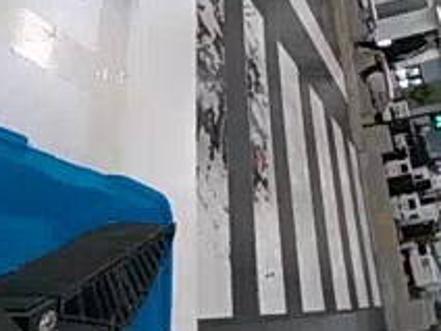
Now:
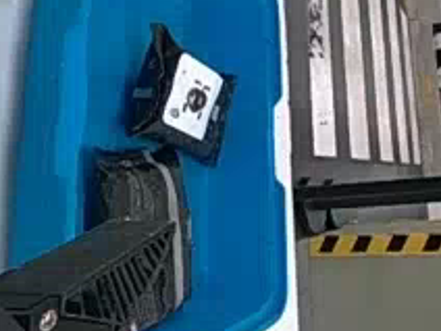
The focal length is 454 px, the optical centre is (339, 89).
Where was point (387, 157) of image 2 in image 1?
[344, 304]
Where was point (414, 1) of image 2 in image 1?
[362, 132]
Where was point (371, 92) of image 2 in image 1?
[322, 232]
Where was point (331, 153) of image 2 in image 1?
[280, 309]
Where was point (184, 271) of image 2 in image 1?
out of view
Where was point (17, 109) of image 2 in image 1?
out of view
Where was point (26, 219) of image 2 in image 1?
out of view
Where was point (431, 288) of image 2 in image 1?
out of view
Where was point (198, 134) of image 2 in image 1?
out of view
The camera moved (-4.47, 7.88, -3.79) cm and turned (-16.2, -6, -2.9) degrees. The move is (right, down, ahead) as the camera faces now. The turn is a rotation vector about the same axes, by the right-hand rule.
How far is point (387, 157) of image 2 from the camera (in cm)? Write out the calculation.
In image 1: (344, 304)
Lens distortion: small
Without the rotation = (344, 304) rotated by (16.2, 6, 2.9) degrees = (383, 164)
Shift in y = 164 - 157 = 7 px, too small to triangulate
Depth ≈ 458.6 cm
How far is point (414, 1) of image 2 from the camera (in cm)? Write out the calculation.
In image 1: (362, 132)
Lens distortion: small
Without the rotation = (362, 132) rotated by (16.2, 6, 2.9) degrees = (412, 5)
Shift in y = 5 - 1 = 4 px, too small to triangulate
Depth ≈ 717.1 cm
